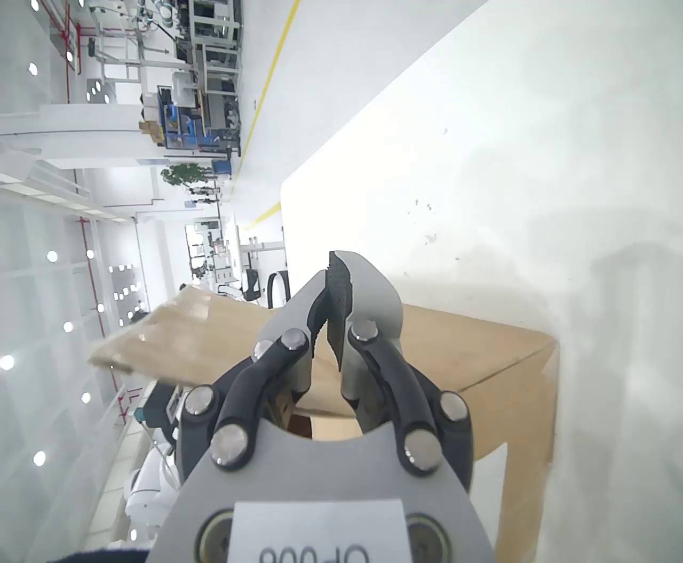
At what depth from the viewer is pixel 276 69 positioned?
246.0 centimetres

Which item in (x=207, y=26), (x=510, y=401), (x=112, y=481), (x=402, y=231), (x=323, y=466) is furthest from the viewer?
(x=112, y=481)

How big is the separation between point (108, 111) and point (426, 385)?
6742 millimetres

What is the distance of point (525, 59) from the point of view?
16.0 centimetres

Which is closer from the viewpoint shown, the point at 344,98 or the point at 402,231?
the point at 402,231

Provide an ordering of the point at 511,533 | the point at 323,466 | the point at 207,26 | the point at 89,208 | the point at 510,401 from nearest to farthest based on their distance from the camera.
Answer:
the point at 323,466 < the point at 510,401 < the point at 511,533 < the point at 207,26 < the point at 89,208

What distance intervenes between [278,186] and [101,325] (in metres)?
6.275

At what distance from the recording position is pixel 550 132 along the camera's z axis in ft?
0.513

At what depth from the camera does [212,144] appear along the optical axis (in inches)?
197.53

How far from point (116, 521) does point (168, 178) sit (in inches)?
258.97

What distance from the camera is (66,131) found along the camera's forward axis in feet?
13.951

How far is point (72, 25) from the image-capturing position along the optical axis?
4223mm

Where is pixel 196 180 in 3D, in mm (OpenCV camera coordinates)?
(-3068, -2087, 5738)

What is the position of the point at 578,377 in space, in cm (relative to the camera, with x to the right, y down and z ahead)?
(17.2, 7.3, 16.4)

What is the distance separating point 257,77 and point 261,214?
1.814 m

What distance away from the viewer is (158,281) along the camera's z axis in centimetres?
662.7

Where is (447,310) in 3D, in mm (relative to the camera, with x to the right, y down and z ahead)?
(121, 39, 264)

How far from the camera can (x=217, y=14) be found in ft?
11.032

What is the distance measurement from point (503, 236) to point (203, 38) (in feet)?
16.989

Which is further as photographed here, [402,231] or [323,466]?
[402,231]

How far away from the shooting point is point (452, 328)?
210 mm

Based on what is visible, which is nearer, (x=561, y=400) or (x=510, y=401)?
(x=510, y=401)

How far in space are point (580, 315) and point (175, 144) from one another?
6.396 m
